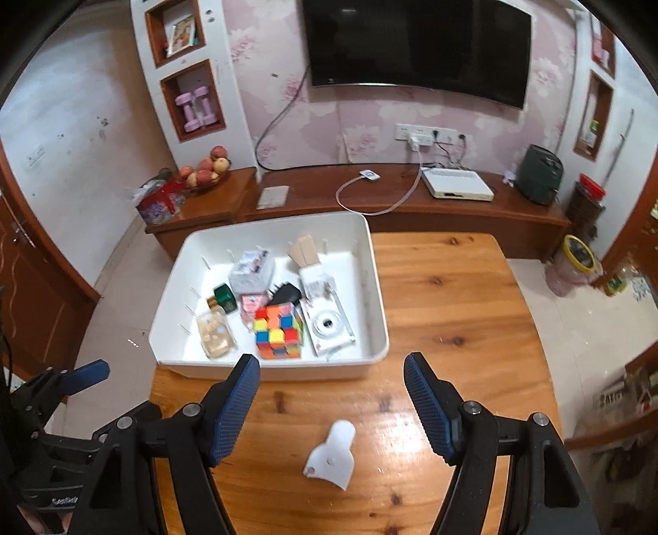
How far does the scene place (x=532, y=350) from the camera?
30.2cm

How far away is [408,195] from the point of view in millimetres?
1001

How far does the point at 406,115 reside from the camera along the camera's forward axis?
3.131ft

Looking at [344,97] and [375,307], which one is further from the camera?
[344,97]

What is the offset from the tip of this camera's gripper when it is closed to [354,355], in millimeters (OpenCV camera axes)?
(28, 49, 200)

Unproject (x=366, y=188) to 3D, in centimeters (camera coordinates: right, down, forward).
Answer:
(14.9, -45.0, 105.2)

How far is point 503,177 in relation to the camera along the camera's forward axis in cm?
112.2

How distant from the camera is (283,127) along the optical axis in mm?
1032

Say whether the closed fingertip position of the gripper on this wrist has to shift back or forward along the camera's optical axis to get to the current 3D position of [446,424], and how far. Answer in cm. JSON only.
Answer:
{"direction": "back", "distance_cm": 6.1}

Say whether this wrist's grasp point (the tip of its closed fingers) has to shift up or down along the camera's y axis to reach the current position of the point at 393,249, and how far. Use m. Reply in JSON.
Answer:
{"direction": "up", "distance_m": 0.110}

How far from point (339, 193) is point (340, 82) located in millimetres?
513

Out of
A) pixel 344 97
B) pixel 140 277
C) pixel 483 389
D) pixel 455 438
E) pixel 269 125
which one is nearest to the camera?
pixel 455 438

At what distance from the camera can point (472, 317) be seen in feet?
1.149

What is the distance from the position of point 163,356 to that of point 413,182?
3.776ft

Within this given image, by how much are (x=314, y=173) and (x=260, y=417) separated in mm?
1163

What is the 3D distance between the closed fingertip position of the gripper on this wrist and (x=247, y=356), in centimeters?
4.6

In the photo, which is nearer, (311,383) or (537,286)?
(311,383)

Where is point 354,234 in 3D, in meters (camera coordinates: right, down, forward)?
(0.036, -0.091, 0.406)

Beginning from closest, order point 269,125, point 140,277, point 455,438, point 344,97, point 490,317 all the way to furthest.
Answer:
1. point 455,438
2. point 490,317
3. point 344,97
4. point 269,125
5. point 140,277

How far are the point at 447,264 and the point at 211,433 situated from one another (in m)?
0.435

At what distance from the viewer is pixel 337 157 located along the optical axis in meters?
1.179

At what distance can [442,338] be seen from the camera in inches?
13.24

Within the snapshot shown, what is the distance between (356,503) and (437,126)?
1.388 m

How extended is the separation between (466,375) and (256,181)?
119.3cm

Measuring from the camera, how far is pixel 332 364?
0.247m

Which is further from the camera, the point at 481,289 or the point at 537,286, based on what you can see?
the point at 537,286

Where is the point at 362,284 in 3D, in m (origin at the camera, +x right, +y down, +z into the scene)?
(0.046, -0.010, 0.395)
